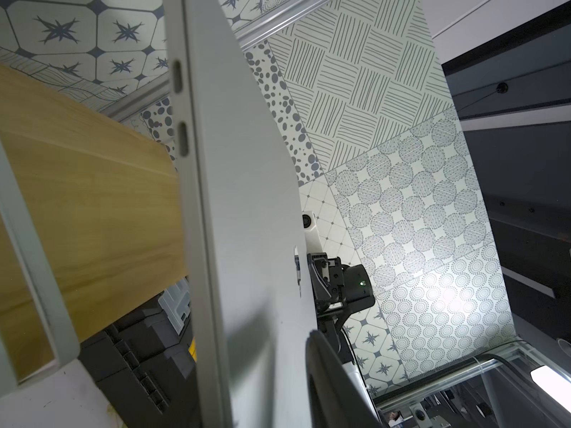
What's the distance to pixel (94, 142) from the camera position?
~22.4 cm
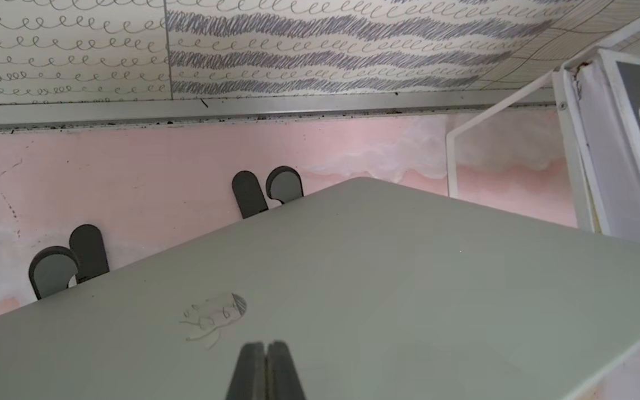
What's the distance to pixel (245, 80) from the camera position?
~42.1 cm
